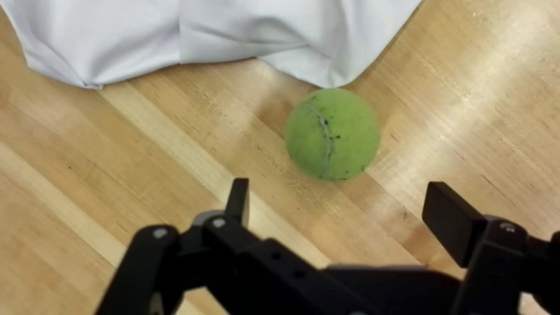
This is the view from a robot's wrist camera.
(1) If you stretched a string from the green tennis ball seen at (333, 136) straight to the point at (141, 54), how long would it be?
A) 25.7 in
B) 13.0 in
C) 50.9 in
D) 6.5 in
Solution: D
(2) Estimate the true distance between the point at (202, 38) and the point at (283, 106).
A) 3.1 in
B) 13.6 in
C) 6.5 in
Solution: A
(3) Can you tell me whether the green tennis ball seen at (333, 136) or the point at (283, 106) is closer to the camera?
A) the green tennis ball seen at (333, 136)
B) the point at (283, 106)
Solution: A
